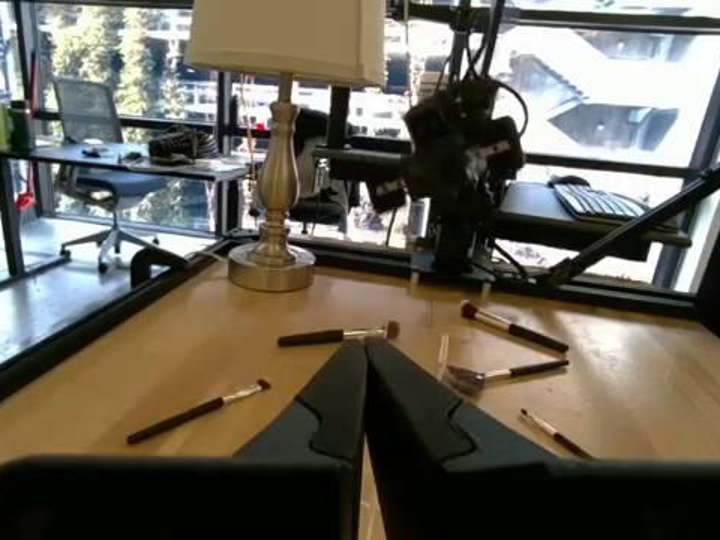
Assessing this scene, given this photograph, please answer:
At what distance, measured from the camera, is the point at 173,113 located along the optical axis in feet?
11.05

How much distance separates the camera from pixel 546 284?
0.76 m

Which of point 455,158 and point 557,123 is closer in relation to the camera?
point 455,158

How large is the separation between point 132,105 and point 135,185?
68.3cm

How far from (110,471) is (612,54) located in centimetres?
393.4

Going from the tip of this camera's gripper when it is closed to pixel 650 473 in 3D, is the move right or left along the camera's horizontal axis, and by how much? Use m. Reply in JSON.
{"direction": "right", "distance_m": 0.020}

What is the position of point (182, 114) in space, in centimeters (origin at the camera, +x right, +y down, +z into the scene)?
(-126.9, -110.4, 336.4)

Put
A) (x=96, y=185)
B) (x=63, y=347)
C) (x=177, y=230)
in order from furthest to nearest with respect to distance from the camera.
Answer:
(x=177, y=230)
(x=96, y=185)
(x=63, y=347)

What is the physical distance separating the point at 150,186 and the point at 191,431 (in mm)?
3173

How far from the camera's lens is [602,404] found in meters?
0.47

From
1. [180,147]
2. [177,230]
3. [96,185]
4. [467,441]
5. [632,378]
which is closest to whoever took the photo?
[467,441]

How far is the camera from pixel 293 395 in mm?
421

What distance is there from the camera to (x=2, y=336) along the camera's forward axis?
2319 millimetres

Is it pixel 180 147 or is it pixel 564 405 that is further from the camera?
pixel 180 147

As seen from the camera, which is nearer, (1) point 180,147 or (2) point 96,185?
(1) point 180,147

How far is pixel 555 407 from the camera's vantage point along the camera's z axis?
1.490 feet

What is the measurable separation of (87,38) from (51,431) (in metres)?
3.85

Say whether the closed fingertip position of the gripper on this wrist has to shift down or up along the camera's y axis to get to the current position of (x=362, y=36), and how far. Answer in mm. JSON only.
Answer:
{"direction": "up", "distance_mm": 287}

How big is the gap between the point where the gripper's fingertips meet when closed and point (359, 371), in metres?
0.02

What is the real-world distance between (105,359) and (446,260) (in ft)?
1.67

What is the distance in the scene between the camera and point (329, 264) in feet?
2.60

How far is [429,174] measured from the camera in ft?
1.83

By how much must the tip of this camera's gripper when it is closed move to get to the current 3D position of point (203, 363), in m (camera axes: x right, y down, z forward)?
(-0.151, 0.069, 0.342)

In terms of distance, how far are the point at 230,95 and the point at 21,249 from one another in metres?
1.85

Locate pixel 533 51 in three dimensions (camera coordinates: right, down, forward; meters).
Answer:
(1.136, -1.444, 3.314)

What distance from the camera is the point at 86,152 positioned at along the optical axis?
8.488 feet

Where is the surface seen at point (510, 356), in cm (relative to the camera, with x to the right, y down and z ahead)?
(16.4, 9.5, 54.7)
